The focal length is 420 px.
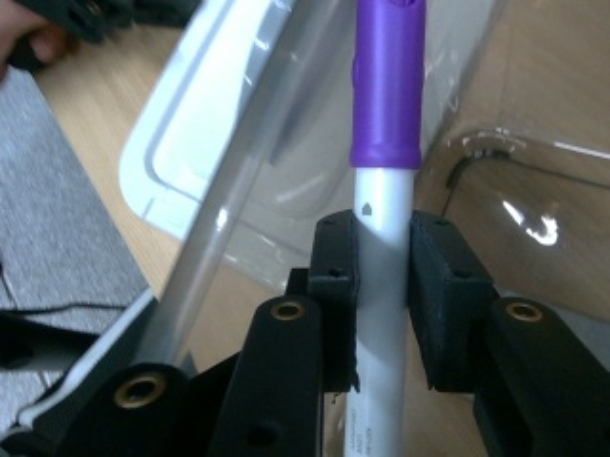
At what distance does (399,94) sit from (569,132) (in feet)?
0.45

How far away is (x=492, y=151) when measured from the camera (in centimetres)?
19.6

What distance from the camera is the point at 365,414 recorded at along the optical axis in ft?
0.33

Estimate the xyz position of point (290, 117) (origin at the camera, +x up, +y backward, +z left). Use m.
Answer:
(0.061, -0.228, 0.007)

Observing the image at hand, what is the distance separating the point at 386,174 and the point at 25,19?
26.5 centimetres

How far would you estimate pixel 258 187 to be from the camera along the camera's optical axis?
227mm

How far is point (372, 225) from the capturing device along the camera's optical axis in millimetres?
102

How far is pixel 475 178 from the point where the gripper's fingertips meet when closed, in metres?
0.11

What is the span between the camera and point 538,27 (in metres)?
0.20

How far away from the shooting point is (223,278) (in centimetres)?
23.0

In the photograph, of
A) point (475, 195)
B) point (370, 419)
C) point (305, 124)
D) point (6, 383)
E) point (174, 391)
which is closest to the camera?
point (174, 391)

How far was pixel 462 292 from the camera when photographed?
74 millimetres

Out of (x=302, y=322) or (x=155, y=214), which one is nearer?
(x=302, y=322)

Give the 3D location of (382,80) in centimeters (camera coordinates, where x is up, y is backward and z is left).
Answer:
(3.5, -9.7, -1.9)

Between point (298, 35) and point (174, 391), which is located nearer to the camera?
point (174, 391)

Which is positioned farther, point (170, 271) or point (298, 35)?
point (170, 271)

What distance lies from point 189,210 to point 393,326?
16.6cm

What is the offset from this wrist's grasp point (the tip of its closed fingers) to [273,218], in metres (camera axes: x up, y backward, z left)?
(0.012, -0.110, 0.035)

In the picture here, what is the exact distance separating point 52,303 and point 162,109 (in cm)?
101.9

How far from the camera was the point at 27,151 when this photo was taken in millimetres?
1228

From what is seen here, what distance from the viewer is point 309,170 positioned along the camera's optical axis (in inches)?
8.62

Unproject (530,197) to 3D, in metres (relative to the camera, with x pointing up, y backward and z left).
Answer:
(0.015, -0.186, -0.106)

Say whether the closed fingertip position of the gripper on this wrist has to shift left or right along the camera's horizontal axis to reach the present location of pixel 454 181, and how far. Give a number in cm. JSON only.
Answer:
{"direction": "right", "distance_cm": 5.5}

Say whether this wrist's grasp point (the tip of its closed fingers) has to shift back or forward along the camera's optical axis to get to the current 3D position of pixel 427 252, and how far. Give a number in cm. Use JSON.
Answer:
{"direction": "back", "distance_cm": 2.5}

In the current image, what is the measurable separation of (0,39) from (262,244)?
0.673 ft

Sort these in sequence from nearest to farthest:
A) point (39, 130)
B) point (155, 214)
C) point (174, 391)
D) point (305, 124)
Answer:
point (174, 391)
point (305, 124)
point (155, 214)
point (39, 130)

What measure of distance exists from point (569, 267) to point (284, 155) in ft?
0.49
